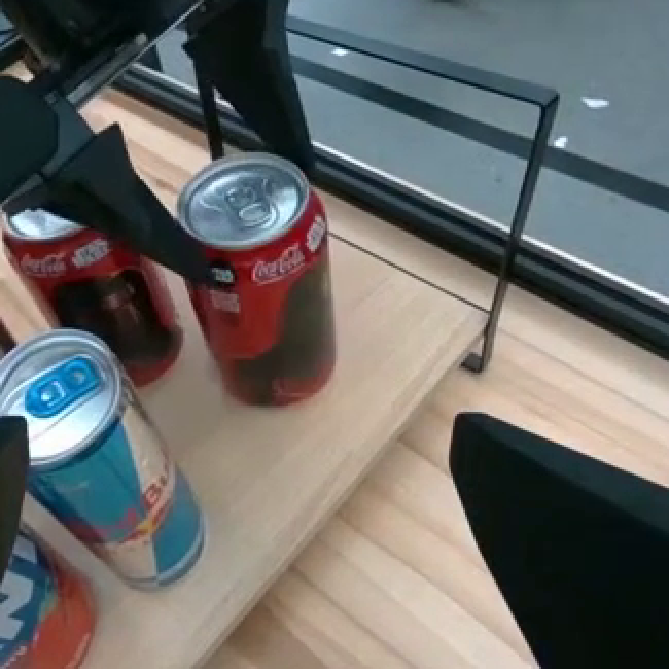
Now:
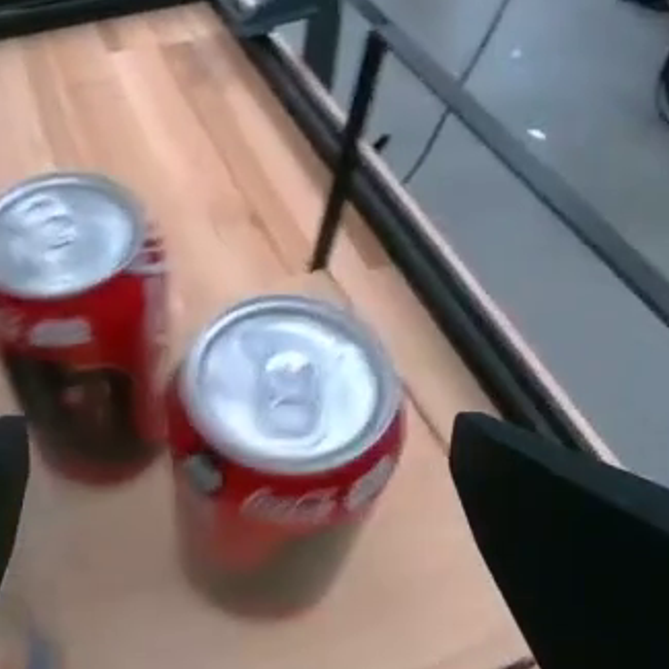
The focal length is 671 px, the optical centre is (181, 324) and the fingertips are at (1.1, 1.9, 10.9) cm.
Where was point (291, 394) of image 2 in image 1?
[247, 203]
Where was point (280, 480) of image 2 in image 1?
[265, 249]
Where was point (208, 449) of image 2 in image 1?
[217, 253]
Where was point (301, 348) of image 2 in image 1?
[240, 181]
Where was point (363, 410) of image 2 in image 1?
[292, 195]
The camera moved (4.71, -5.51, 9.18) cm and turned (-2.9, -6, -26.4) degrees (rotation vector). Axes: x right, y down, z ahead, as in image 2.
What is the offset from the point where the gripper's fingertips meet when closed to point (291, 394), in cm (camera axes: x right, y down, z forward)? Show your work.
Match in image 1: (247, 203)
Lens distortion: small
Corrected for the turn = (247, 203) rotated by (2.9, 6, 26.4) degrees = (374, 226)
Shift in y = 226 − 394 = -168 px
Pixels from centre = 226 − 324 = -98 px
Depth = (focal length × move down − pixels from centre × move ahead) / shift = (671 × (-5.51) − (-98) × 9.18) / (-168) = (-3697.21 − (-899.64)) / (-168) = -2797.57 / (-168) = 16.7 cm
Right of the camera = (x − centre x) × depth / focal length = (291 − 181) × 16.7 / 671 = 2.7 cm
Down from the camera = (y − centre y) × depth / focal length = (394 − 324) × 16.7 / 671 = 1.7 cm
From the fingertips = (right, down, depth) − fingertips = (2.7, 1.7, 16.7) − (1.1, 1.9, 10.9) = (1.6, -0.2, 5.8) cm
Between the fingers? no
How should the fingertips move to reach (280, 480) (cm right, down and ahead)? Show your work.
Match in image 1: (265, 249)
Lens distortion: small
Corrected for the turn = (265, 249) rotated by (2.9, 6, 26.4) degrees = (369, 276)
Shift in y = 276 − 480 = -204 px
Pixels from centre = 276 − 324 = -48 px
Depth = (focal length × move down − pixels from centre × move ahead) / shift = (671 × (-5.51) − (-48) × 9.18) / (-204) = (-3697.21 − (-440.64)) / (-204) = -3256.57 / (-204) = 16.0 cm
Right of the camera = (x − centre x) × depth / focal length = (280 − 181) × 16.0 / 671 = 2.4 cm
Down from the camera = (y − centre y) × depth / focal length = (480 − 324) × 16.0 / 671 = 3.7 cm
From the fingertips = (right, down, depth) − fingertips = (2.4, 3.7, 16.0) − (1.1, 1.9, 10.9) = (1.3, 1.8, 5.1) cm
Between the fingers? no
